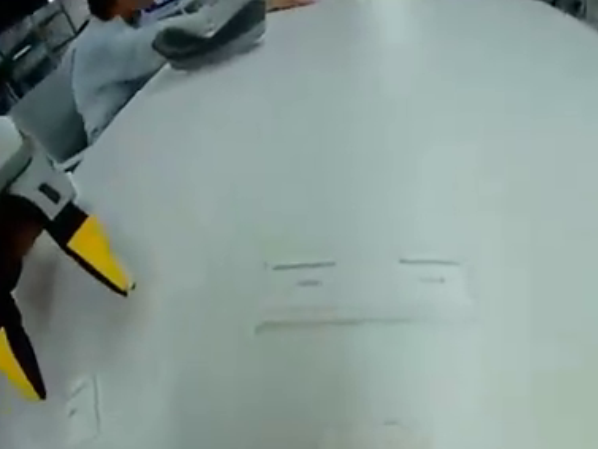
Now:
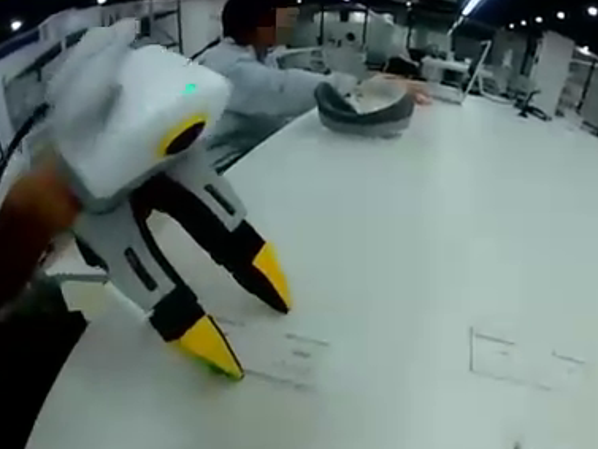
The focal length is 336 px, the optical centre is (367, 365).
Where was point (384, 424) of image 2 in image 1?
[166, 423]
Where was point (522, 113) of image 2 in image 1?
out of view
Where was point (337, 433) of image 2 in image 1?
[130, 442]
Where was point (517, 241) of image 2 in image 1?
[377, 115]
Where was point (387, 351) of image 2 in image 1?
[171, 327]
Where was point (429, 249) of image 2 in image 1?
[242, 169]
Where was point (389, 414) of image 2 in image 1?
[170, 410]
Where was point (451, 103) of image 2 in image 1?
out of view
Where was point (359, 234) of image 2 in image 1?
[169, 184]
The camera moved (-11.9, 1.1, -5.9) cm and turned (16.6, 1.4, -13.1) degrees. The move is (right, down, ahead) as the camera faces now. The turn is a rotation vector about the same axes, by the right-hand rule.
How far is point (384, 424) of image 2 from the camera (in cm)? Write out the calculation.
Same point in image 1: (166, 423)
Lens distortion: too large to triangulate
Depth: about 18.7 cm
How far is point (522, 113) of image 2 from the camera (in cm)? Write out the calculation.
Same point in image 1: out of view, so can't triangulate
Depth: about 83.7 cm
